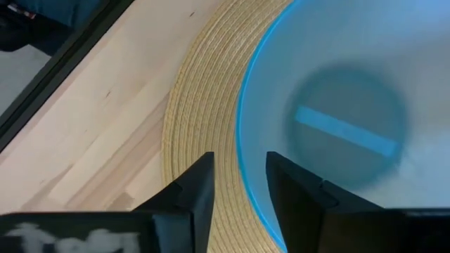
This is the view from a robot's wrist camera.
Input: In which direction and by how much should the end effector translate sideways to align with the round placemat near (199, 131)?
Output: Left: 2.9 centimeters
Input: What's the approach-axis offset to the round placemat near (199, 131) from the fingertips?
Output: Roughly 7.0 centimeters
